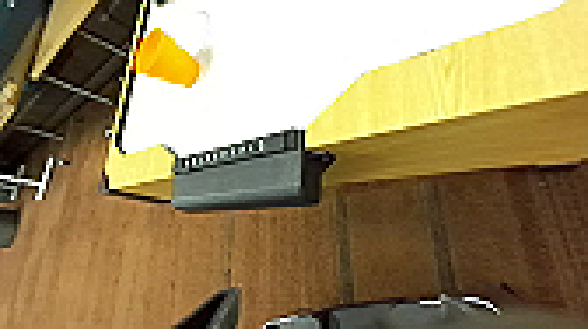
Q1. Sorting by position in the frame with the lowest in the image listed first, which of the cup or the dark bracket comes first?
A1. the dark bracket

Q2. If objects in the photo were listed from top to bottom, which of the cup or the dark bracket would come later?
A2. the dark bracket

